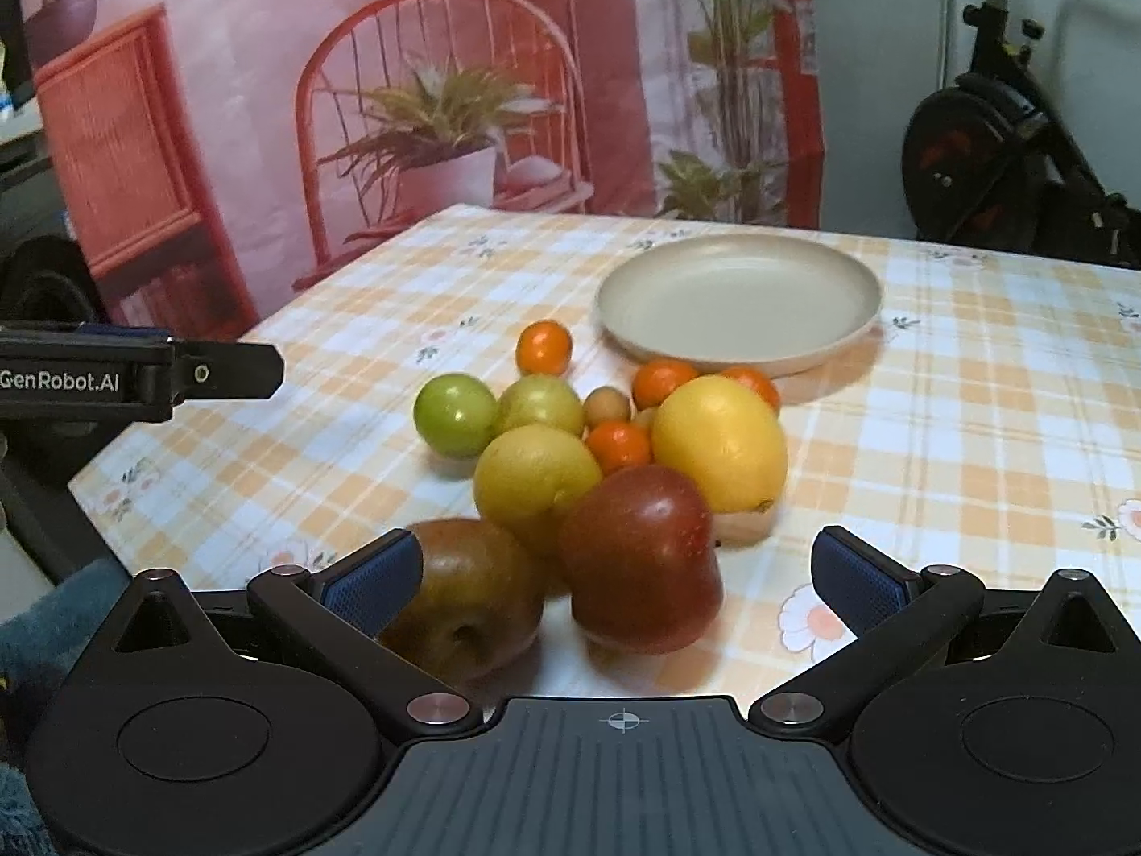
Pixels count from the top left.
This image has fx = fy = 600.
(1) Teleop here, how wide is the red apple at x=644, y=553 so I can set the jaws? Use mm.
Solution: approx. 52 millimetres
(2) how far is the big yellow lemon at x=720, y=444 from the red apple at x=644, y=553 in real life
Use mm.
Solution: approx. 72 millimetres
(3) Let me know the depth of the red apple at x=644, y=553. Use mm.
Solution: approx. 187 millimetres
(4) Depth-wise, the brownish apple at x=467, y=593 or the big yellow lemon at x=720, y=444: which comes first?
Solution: the brownish apple
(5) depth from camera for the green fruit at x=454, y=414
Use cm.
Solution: approx. 30.3 centimetres
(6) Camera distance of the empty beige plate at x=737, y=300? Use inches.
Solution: approx. 16.6 inches
